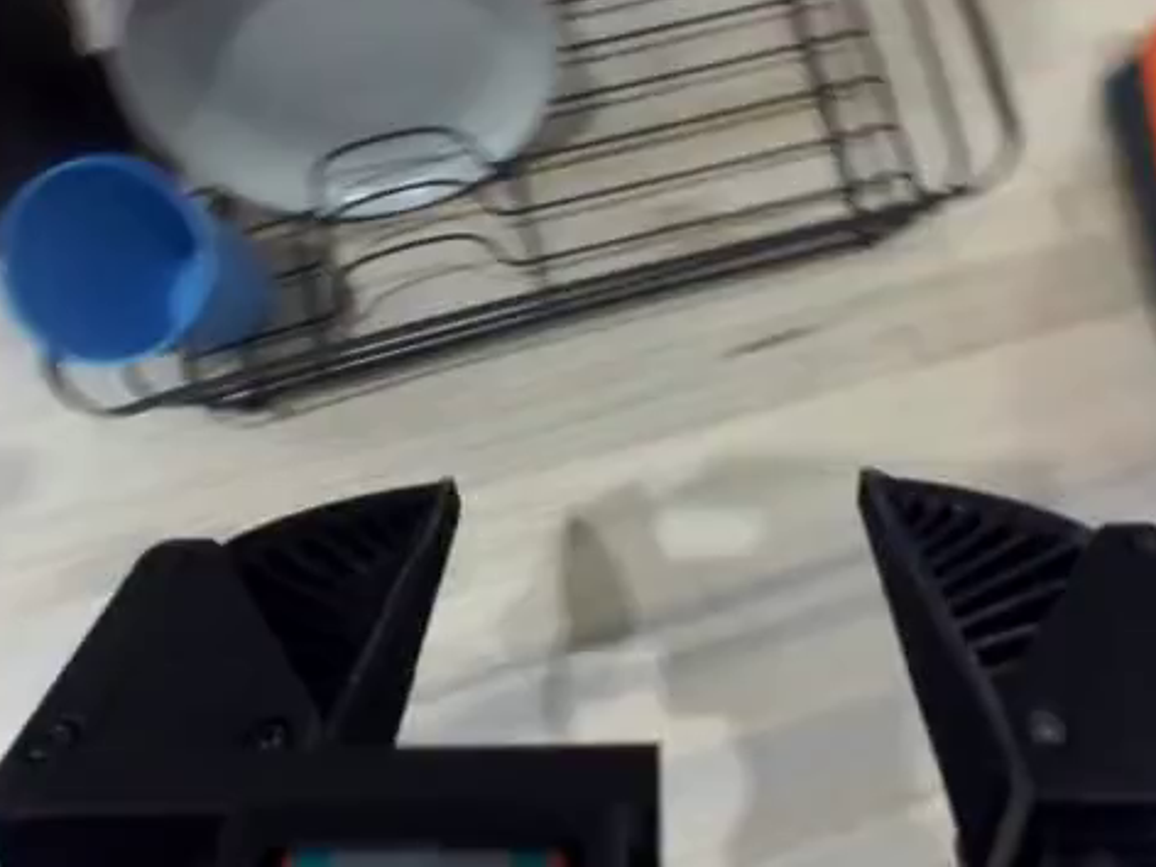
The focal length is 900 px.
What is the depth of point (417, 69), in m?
0.402
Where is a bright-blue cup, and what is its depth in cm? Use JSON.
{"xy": [135, 280], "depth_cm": 39.0}
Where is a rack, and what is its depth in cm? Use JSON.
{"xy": [740, 153], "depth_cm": 46.5}
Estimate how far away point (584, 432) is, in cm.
44.2
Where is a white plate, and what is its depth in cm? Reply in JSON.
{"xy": [268, 72], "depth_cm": 38.4}
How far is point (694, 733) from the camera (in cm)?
41.9
